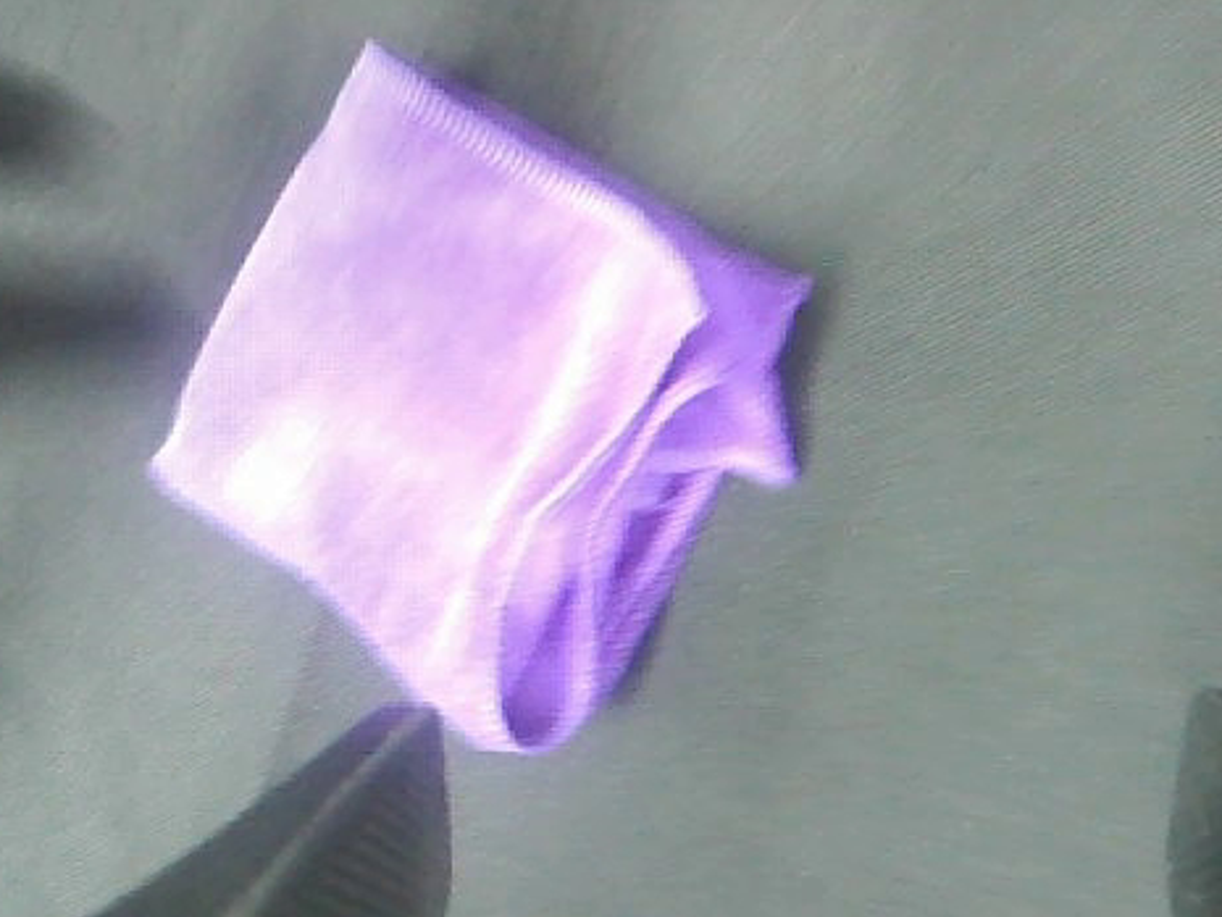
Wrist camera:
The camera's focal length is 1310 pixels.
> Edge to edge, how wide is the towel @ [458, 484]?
159 millimeters
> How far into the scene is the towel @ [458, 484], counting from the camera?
376 millimeters
